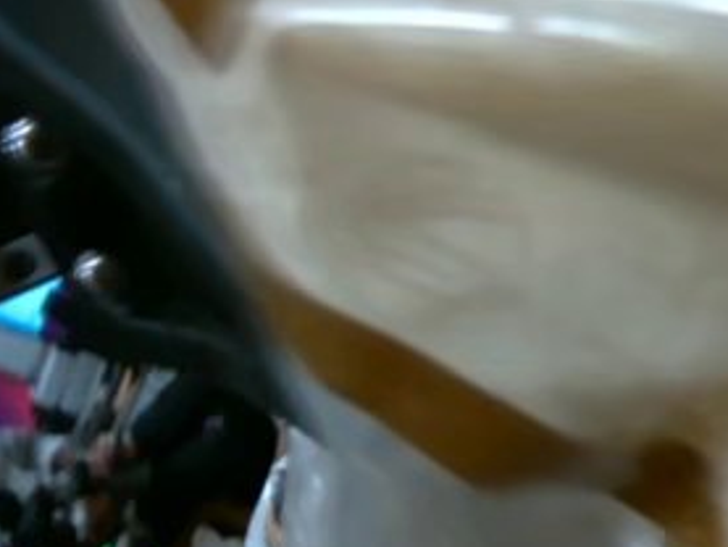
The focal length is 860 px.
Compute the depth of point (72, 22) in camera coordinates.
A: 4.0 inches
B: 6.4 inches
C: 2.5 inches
A
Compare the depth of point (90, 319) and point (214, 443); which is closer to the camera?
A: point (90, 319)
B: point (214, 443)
A
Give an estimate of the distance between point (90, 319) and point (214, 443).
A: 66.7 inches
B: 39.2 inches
A
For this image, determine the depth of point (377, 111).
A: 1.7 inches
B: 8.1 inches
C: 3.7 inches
C
